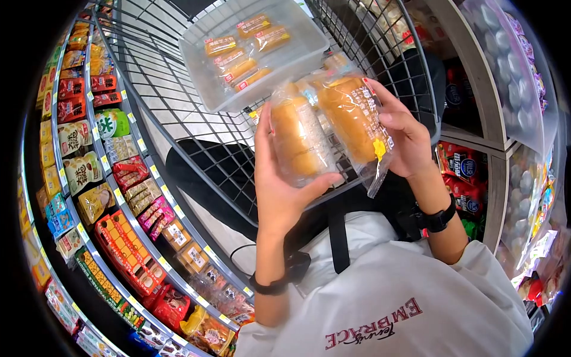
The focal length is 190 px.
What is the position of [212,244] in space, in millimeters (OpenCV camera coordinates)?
(-509, 443, 1137)

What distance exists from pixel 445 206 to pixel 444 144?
0.382 m

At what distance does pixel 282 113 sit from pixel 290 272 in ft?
0.800

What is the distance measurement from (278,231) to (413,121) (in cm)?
20.4

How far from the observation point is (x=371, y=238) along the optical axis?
0.303 meters

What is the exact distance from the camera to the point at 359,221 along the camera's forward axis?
0.322 m

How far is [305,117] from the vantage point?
174 millimetres

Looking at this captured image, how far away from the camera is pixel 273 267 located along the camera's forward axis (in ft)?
0.792

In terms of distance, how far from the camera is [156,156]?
94.5 centimetres

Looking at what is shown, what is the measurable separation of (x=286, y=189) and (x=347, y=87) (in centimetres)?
12.6

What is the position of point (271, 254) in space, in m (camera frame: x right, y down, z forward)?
(-0.020, 0.102, 0.234)

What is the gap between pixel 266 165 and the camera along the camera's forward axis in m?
0.207

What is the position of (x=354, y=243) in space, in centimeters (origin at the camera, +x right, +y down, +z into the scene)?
(12.5, 11.8, 30.7)

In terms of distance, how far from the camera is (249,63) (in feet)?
1.327

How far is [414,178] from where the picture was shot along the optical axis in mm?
211

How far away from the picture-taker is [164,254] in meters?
1.797

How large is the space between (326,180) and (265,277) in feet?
0.562
